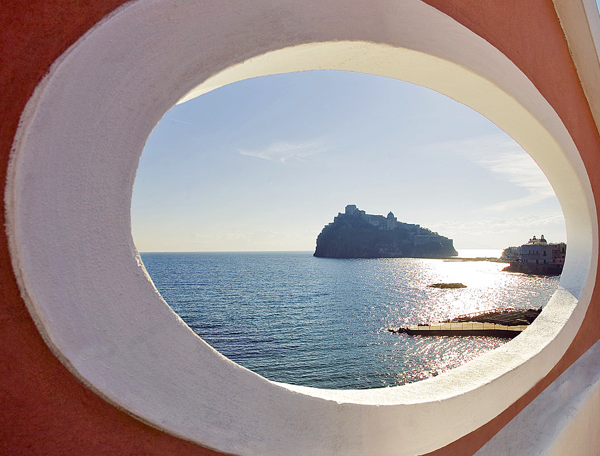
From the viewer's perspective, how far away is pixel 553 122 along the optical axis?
212cm

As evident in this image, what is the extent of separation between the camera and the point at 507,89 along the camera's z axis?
5.45 ft

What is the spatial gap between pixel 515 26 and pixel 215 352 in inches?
82.9

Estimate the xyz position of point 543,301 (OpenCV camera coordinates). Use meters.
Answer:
(26.94, 8.13, 41.12)

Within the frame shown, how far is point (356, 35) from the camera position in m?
1.04

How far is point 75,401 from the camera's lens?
0.66 metres

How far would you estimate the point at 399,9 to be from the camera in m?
1.16

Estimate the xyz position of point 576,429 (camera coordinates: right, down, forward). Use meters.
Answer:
(1.57, 1.14, 2.13)

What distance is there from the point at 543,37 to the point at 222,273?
68.5 metres

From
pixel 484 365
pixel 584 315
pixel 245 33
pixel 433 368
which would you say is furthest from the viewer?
pixel 433 368

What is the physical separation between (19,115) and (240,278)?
63.1 meters

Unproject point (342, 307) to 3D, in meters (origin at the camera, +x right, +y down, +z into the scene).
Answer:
(4.79, 8.91, 42.28)

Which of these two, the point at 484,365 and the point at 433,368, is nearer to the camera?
the point at 484,365

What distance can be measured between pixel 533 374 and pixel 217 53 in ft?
6.95

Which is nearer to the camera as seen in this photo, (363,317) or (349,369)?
(349,369)

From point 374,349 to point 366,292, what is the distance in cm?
2366

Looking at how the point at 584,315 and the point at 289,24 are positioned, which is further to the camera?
the point at 584,315

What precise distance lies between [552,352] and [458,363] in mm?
25252

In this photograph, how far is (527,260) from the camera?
5873 centimetres

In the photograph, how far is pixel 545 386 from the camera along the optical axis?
7.15ft

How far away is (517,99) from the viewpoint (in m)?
1.73

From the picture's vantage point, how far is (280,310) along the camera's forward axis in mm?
39948

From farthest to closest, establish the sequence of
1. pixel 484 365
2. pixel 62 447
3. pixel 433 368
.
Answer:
pixel 433 368
pixel 484 365
pixel 62 447
